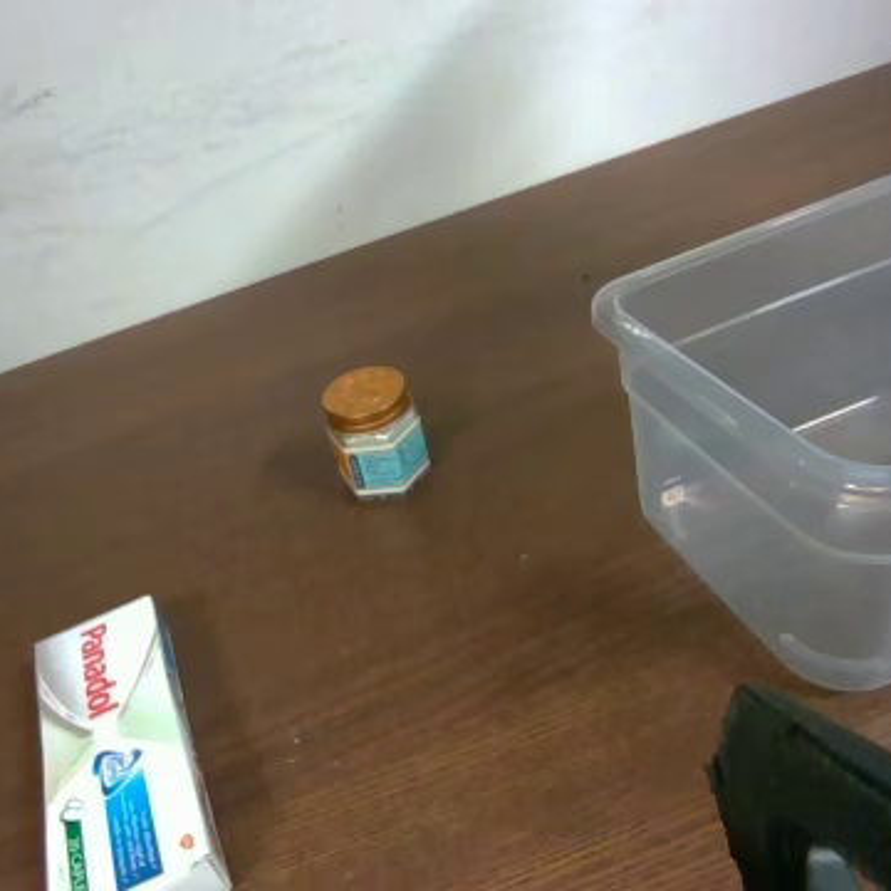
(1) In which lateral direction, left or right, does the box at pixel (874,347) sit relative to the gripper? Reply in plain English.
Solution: Right!
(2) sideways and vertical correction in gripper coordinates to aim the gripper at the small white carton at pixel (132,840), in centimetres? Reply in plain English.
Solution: Shift 6.1cm to the left and 14.1cm down.
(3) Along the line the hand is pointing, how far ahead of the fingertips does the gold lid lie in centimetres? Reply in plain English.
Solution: About 27.0cm, forward only.
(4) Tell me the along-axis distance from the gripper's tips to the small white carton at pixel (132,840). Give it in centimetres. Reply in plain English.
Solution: Looks like 9.4cm.
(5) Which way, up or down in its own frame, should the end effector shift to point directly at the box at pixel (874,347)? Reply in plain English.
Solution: Go down.
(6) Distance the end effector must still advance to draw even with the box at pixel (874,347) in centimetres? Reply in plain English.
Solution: The box at pixel (874,347): 24.3cm.
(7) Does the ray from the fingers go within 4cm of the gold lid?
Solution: no
